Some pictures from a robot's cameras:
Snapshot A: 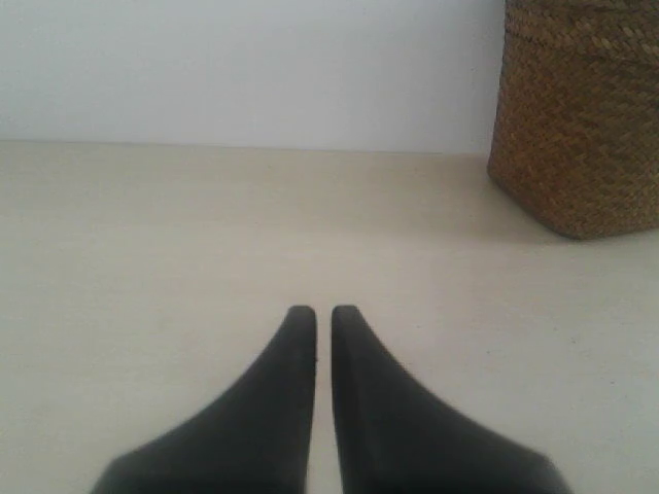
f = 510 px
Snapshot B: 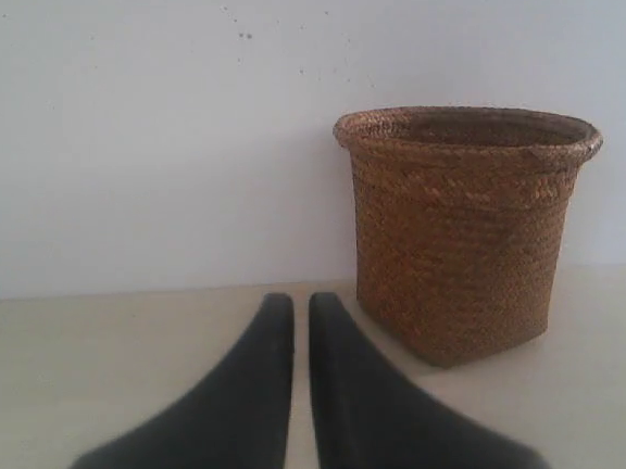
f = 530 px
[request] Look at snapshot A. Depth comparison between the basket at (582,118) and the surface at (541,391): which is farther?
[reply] the basket at (582,118)
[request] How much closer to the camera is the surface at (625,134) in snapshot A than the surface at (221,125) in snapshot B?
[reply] 18.4 cm
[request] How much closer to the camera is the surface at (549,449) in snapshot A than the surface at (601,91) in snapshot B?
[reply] 38.5 cm
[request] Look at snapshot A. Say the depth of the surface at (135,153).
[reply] 64.9 cm
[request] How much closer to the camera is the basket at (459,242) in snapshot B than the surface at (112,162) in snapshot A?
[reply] 13.7 cm
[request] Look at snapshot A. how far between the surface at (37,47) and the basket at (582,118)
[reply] 60.8 cm
